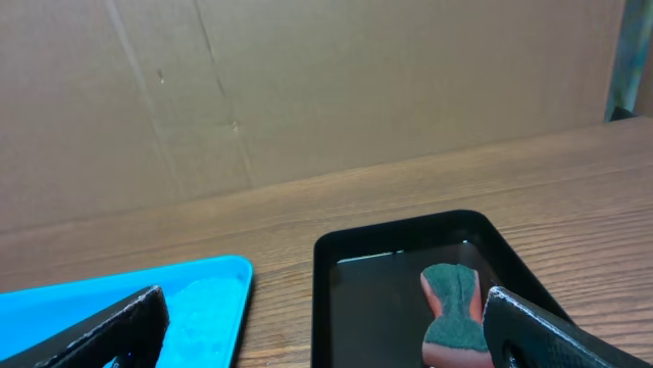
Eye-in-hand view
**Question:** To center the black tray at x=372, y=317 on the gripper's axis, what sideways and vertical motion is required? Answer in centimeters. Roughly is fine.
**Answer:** Shift 4cm right and 17cm down.

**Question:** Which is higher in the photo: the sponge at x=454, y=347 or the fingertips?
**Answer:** The fingertips are higher in the photo.

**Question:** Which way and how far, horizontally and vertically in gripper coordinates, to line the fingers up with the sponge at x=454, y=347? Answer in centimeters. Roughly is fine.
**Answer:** Go 9cm right and 14cm down.

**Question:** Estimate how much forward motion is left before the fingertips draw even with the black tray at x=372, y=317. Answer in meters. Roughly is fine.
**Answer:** Around 0.16m forward.

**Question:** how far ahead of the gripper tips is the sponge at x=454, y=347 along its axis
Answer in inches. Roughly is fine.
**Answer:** That'd be 4in.

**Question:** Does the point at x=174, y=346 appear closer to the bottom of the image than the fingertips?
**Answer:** Yes.

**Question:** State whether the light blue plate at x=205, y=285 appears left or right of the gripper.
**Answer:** Left, judging by the image.

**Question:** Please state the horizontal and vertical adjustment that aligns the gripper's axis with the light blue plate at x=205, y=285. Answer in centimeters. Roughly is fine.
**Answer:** Move 14cm left and 21cm down.

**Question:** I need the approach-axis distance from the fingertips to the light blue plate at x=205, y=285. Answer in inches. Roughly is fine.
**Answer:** Looks like 9in.

